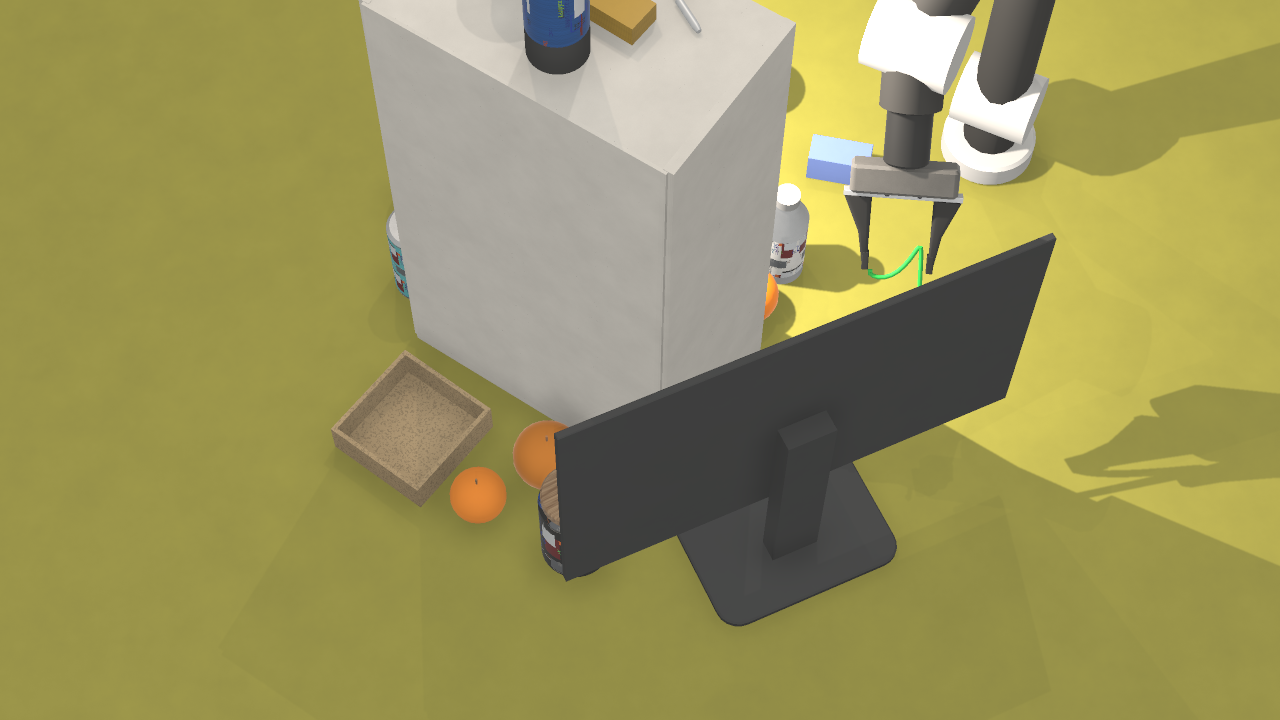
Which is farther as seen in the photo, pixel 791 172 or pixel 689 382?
pixel 791 172

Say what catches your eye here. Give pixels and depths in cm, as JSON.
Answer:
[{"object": "bottle", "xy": [788, 235], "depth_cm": 249.7}, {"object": "monitor", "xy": [792, 440], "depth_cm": 217.3}]

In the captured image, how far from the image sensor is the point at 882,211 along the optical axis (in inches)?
103.99

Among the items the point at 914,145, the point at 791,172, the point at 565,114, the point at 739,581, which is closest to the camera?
the point at 565,114

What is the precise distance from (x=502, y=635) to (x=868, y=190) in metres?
0.626

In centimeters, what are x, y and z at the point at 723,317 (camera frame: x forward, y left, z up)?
(231.4, -8.9, 4.5)

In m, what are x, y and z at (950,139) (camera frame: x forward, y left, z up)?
(2.652, -0.380, 0.270)

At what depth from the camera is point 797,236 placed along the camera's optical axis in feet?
8.214

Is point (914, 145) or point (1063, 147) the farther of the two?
point (1063, 147)

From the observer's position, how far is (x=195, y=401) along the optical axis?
8.227ft

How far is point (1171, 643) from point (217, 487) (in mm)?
1077

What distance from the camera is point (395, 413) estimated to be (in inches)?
98.35

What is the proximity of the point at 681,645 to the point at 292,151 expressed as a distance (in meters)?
0.807

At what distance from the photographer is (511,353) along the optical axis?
2.423 metres

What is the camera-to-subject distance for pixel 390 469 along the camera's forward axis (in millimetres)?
2418

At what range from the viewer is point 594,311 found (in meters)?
2.215

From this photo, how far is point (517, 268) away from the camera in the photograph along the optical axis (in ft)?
7.365

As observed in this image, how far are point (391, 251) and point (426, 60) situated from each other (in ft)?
1.696
